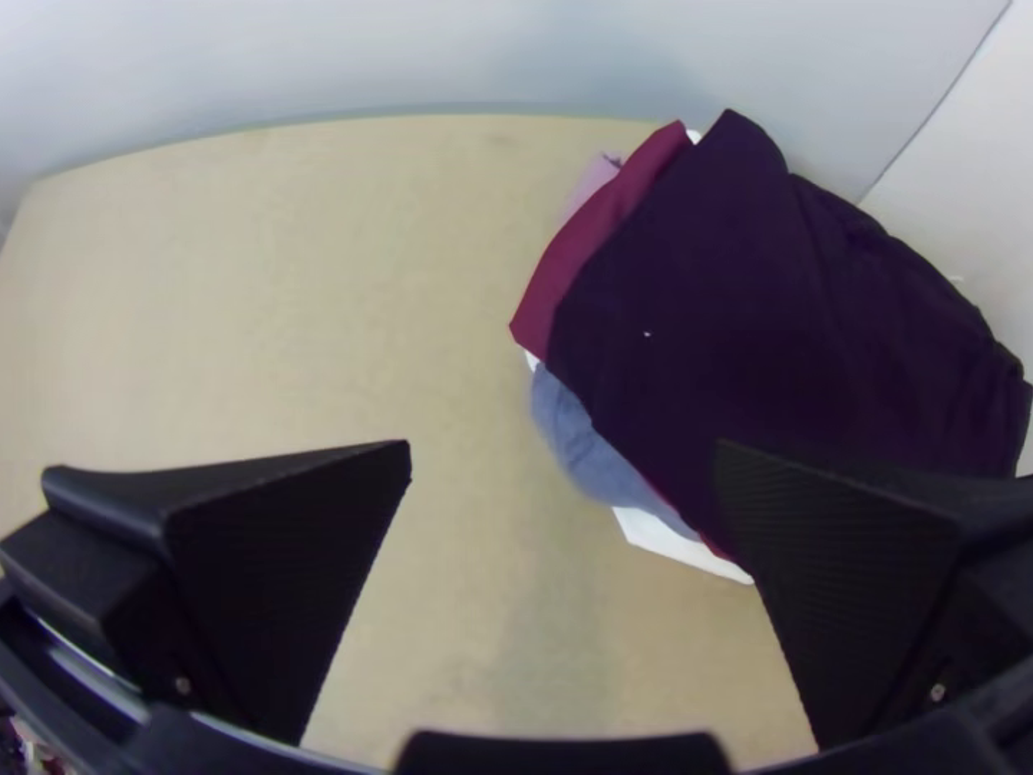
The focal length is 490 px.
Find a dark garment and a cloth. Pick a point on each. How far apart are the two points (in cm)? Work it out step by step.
Dark garment: pixel (763, 329), depth ≈ 22.7 cm
Cloth: pixel (600, 214), depth ≈ 28.6 cm
Gap in the image plane ≈ 10.2 cm
Depth gap = 28.6 − 22.7 = 5.9 cm
Straight-line distance = √(gap in the image plane² + depth gap²) = √(10.2² + 5.9²) = 11.8 cm
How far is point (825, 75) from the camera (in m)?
0.490
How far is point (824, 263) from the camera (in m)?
0.232
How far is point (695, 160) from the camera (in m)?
0.261
